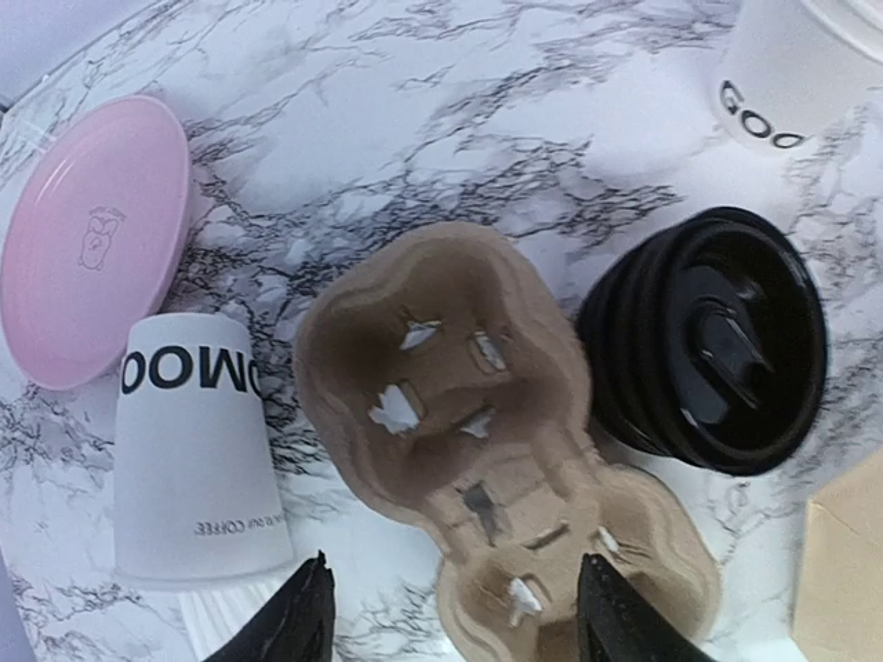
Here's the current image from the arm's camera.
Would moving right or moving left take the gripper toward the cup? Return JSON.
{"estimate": "left"}
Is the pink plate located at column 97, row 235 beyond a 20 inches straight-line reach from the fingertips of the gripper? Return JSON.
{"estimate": false}
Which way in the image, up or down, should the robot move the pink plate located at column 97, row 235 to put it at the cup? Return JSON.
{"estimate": "down"}
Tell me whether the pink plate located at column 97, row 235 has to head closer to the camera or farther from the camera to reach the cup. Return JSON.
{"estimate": "closer"}
